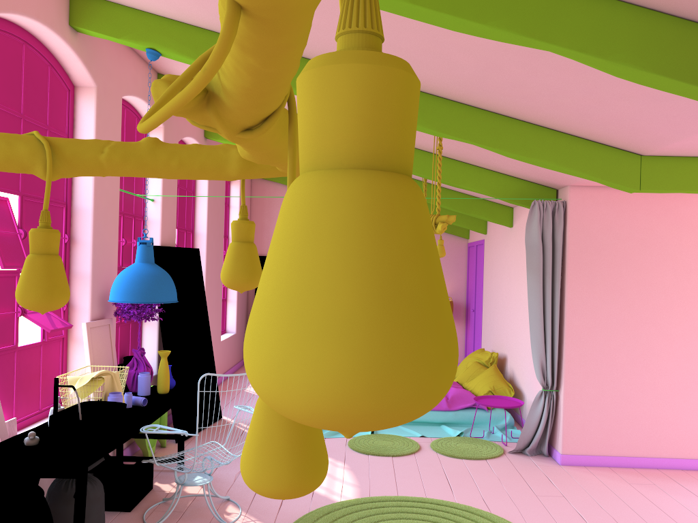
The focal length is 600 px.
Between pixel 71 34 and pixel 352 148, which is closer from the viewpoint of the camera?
pixel 352 148

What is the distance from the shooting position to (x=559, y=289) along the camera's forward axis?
20.8 feet

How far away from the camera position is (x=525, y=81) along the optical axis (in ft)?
12.7

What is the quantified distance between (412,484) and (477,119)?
334 centimetres

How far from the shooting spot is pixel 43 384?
494cm

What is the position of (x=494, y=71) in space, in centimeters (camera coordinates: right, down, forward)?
(93, -126, 385)

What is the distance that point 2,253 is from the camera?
422 cm

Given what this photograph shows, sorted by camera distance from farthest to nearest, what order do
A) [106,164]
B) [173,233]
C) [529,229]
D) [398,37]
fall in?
[173,233] > [529,229] > [398,37] > [106,164]

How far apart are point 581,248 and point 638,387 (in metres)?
1.56

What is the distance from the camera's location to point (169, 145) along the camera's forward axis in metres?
1.34

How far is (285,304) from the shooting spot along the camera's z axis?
25cm

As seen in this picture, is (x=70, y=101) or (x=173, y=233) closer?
(x=70, y=101)

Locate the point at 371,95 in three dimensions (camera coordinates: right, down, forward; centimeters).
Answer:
(1, -7, 26)

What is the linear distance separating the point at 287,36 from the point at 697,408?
7.10 m

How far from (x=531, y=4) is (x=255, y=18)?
2.59m

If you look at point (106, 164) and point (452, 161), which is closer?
point (106, 164)

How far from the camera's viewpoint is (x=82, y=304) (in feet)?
17.3

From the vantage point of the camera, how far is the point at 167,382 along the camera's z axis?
548 centimetres

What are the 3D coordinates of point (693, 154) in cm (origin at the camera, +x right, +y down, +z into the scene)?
(260, -86, 456)

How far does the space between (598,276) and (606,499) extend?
86.8 inches

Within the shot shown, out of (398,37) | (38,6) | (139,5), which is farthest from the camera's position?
(139,5)

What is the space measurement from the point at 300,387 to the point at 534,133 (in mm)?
4766

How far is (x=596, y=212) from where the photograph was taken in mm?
6320
